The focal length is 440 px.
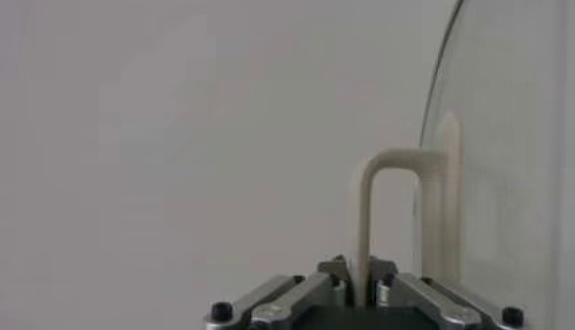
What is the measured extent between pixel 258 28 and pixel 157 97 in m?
0.161

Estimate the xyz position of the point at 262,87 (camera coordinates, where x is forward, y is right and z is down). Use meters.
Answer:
(0.583, -0.031, -0.101)

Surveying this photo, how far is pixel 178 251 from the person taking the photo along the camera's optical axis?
611 millimetres

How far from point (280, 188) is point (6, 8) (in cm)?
43.5

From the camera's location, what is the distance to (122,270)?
62.3 cm

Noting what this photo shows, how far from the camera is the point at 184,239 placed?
0.609 meters

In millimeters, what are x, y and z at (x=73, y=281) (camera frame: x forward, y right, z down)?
(633, -287, 156)

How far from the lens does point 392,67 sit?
0.560m

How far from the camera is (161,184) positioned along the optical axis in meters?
0.609

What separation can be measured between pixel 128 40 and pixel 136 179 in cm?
18.3

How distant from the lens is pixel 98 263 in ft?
2.058

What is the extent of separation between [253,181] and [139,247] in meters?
0.178

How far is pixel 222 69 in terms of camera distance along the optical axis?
23.17 inches

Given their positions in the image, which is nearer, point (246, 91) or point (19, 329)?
point (246, 91)

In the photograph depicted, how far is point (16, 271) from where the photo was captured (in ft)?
2.092

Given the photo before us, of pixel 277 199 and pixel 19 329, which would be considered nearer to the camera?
pixel 277 199

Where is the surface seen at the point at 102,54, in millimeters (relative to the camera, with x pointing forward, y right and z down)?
(609, -241, -146)

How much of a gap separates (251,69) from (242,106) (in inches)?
1.98

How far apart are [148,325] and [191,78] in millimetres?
336

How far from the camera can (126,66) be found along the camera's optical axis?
0.607m
